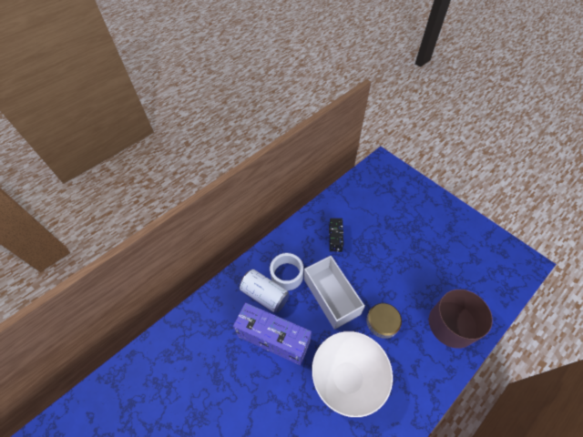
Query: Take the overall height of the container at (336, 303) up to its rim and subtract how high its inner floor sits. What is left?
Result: About 0.066 m.
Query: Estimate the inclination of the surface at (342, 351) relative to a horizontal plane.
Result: About 44 degrees.
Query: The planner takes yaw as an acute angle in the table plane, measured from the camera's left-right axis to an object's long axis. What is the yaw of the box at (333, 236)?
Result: About 88 degrees.
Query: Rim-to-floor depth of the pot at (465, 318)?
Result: About 0.085 m.
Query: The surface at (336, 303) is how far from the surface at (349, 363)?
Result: About 0.155 m.
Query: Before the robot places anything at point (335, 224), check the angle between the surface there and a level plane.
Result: About 1 degree.
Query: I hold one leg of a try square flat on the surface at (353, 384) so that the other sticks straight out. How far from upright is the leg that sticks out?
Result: About 0 degrees.
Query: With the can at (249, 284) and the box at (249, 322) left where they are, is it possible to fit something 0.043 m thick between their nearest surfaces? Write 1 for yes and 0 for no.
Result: 0
